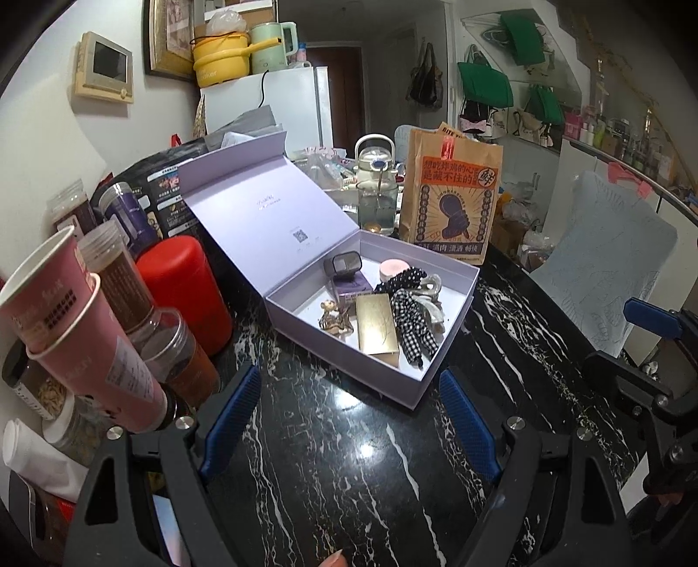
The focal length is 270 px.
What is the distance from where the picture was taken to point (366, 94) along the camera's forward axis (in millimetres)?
3038

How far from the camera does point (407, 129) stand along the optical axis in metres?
0.86

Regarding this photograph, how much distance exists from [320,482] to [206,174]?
44.9cm

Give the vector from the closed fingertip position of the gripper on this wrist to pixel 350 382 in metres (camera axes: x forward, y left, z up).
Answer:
(0.177, -0.003, -0.069)

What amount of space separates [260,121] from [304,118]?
0.47 meters

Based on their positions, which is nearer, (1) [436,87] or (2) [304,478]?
(2) [304,478]

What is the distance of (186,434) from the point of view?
2.49 inches

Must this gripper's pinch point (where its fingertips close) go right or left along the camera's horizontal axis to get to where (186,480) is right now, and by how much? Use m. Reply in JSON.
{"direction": "left", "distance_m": 0.041}

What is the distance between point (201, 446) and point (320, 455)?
21.5 centimetres

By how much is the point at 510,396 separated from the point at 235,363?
14.07 inches

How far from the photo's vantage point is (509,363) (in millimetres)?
304

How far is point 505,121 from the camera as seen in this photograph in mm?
1611

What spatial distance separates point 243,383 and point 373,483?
200mm

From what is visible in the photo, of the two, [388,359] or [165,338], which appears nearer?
[165,338]

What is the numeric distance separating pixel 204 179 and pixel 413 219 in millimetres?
350

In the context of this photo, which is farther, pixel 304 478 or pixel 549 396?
pixel 549 396

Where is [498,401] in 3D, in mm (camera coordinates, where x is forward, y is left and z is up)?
(267, -180, -127)

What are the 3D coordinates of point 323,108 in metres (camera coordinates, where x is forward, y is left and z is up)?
(0.892, 0.098, 0.758)

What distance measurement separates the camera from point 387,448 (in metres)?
0.24

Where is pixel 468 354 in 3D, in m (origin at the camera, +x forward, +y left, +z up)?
(0.323, -0.159, -0.078)

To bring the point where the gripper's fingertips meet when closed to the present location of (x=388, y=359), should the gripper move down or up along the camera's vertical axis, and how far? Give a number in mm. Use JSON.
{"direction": "down", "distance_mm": 37}

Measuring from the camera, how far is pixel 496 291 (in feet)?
1.35

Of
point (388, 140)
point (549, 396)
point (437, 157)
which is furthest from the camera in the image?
point (388, 140)

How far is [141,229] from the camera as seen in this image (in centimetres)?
27.2

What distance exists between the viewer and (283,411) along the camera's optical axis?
0.28 metres

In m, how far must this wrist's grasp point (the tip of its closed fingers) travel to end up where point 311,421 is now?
0.18

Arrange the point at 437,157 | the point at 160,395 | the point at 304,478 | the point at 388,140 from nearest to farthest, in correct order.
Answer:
the point at 160,395
the point at 304,478
the point at 437,157
the point at 388,140
